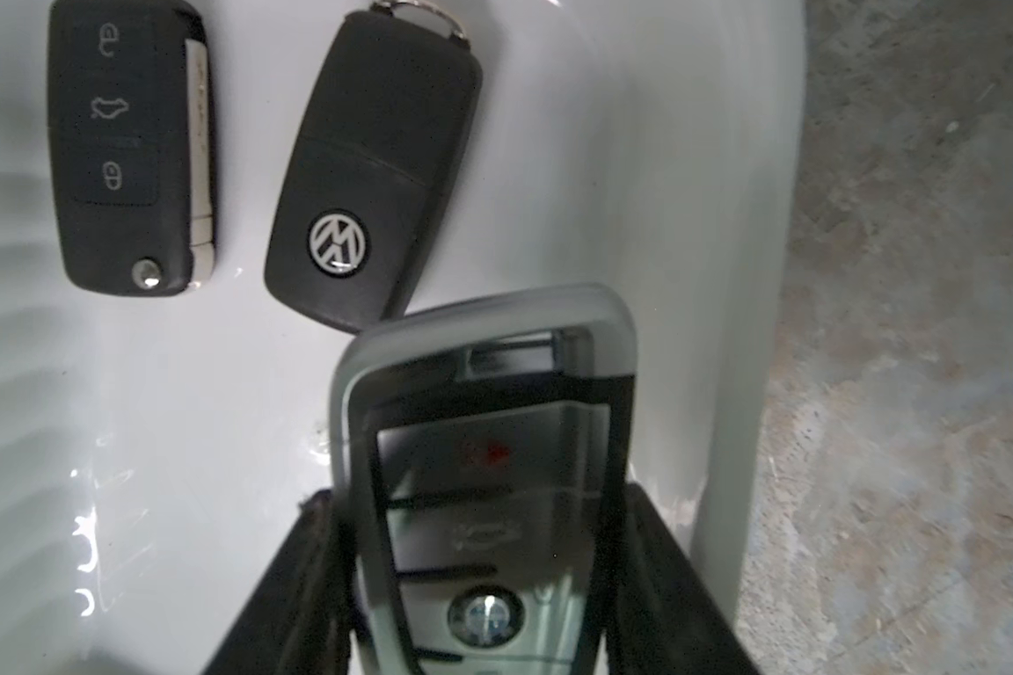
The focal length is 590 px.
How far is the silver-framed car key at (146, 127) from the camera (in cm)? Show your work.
Real span ~ 3.4 cm
Edges: (48, 132), (210, 125)
Apparent span = sqrt((210 - 48)**2 + (132 - 125)**2) = 162 px
Distance from the camera = focal length * real span / apparent span = 590 * 3.4 / 162 = 12.4 cm
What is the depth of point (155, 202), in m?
0.130
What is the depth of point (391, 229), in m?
0.124
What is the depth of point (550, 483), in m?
0.076
